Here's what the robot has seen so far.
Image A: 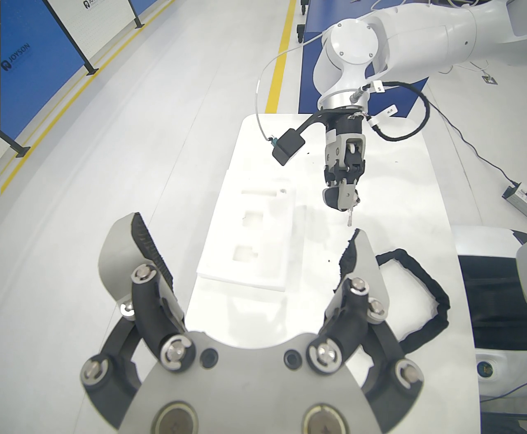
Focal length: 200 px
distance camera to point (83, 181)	1.56 metres
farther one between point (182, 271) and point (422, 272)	Point (182, 271)
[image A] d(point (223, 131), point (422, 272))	1.61 metres
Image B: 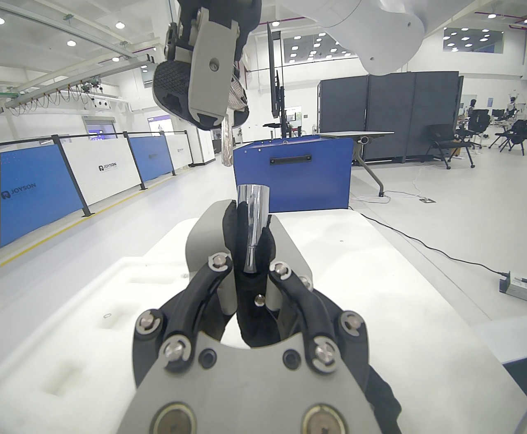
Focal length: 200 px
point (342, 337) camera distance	0.07 metres
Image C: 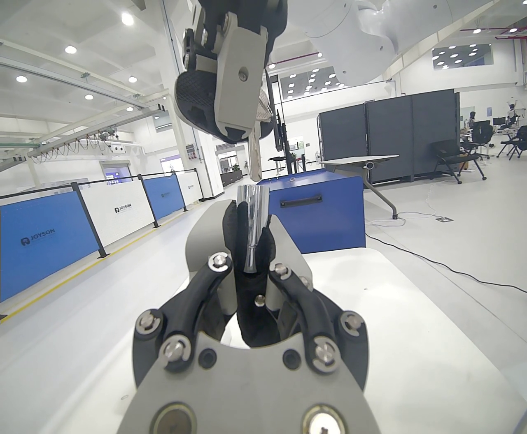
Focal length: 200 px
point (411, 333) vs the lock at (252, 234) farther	Point (411, 333)
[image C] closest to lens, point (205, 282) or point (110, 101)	Point (205, 282)
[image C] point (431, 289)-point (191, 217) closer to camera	Point (431, 289)
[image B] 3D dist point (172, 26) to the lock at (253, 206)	0.14 metres
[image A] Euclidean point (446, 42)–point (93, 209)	1.87 metres
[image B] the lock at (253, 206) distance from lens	0.11 metres
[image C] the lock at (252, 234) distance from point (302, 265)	0.03 metres
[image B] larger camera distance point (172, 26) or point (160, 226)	Point (160, 226)
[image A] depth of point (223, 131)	1.62 metres
